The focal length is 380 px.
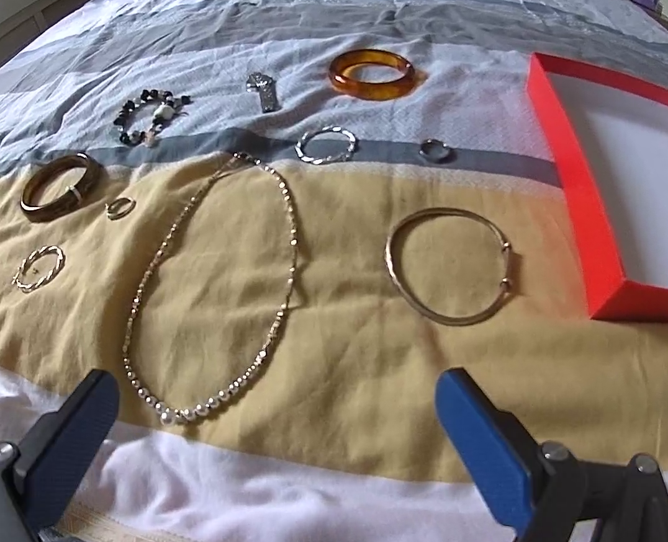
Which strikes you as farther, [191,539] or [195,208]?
[195,208]

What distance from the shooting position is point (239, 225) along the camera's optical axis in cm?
20.2

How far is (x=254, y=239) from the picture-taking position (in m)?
0.197

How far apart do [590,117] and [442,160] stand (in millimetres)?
159

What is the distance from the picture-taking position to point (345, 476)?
0.137 metres

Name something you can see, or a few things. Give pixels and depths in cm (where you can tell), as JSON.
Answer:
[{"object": "red box", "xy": [657, 190]}, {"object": "bed", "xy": [284, 513], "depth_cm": 12.3}]

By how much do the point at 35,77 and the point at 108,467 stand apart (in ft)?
2.096

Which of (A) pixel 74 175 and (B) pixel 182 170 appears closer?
(B) pixel 182 170

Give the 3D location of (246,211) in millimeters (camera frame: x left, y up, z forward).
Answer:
(48, 33, 207)

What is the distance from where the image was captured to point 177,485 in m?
0.132

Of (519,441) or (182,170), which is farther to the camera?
(182,170)

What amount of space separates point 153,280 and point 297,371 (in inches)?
3.62

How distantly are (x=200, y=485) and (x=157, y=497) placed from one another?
0.020m

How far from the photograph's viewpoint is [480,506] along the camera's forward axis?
12.3 cm

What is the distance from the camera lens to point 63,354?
15.6cm

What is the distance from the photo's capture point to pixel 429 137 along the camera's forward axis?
0.793ft

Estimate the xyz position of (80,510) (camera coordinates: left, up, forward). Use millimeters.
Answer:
(106, -109, 115)

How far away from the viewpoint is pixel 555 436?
0.435 feet
